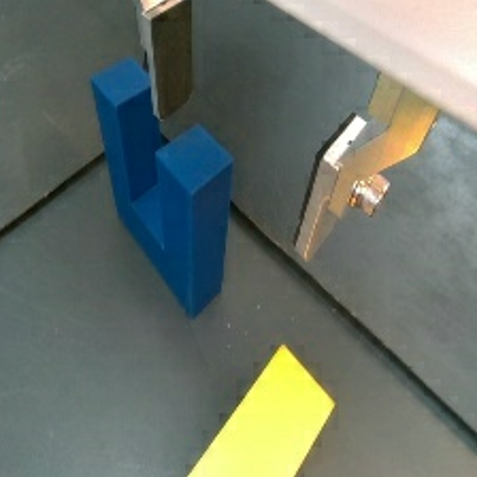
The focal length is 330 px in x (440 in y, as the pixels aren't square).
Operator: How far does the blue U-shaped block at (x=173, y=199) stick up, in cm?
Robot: 10.0
